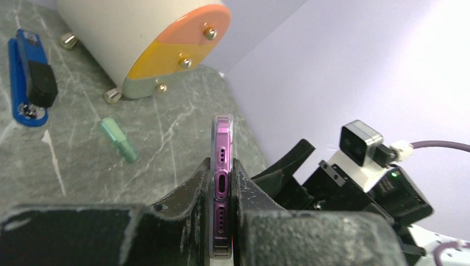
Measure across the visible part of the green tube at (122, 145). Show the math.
True size: about 8.7 cm
Edges: (104, 118), (134, 161)
Apparent size = sqrt((134 - 104)^2 + (161 - 118)^2) = 52 px
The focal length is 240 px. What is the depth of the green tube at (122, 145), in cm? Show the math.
Distance = focal length * true size / apparent size = 240 * 8.7 / 52 = 40.2 cm
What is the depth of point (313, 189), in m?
0.313
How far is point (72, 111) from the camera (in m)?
0.376
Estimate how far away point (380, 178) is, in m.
0.309
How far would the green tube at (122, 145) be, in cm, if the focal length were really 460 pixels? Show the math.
Distance = focal length * true size / apparent size = 460 * 8.7 / 52 = 77.0 cm
